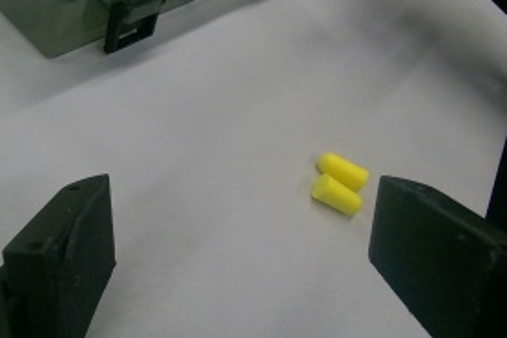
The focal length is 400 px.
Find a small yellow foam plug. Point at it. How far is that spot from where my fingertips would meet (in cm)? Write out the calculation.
Where the fingertips would meet: pixel (237, 204), depth: about 11.2 cm
Small yellow foam plug: pixel (334, 165), depth: about 19.5 cm
Ahead = object depth - fingertip depth = 19.5 - 11.2 = 8.3 cm
Right of the fingertips: about 5.5 cm
Down from the fingertips: about -1.8 cm
Distance = sqrt(ahead^2 + right^2 + down^2) = sqrt(8.3^2 + 5.5^2 + (-1.8)^2) = 10.1 cm
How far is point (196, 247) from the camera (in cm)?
15.4
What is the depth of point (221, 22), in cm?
22.5
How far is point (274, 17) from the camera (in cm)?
25.1
